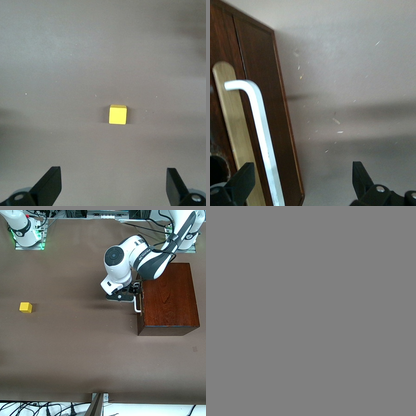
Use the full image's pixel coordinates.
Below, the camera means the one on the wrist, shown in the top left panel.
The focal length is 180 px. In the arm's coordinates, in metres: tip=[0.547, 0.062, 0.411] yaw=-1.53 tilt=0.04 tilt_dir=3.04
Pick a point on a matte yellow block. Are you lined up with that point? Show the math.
Matte yellow block: pixel (117, 115)
Spot straight below the gripper: (123, 106)
Gap right in the image ≈ -0.015 m
Gap up in the image ≈ -0.023 m
Image right, in the arm's axes = (cos(yaw), sin(yaw)) = (cos(-1.53), sin(-1.53)) = (0.041, -0.999)
Image up, in the arm's axes = (-sin(yaw), cos(yaw)) = (0.999, 0.041)
Move = gap right × image right + gap up × image up = -0.015 × (0.041, -0.999) + (-0.023) × (0.999, 0.041) = (-0.024, 0.014) m
Goal = tip + move = (0.547, 0.062) + (-0.024, 0.014) = (0.523, 0.076) m
Distance to move = √((-0.024)² + 0.014²) = 0.028 m
Lined up (within 0.02 m)? 0.028 ≥ 0.02, so no
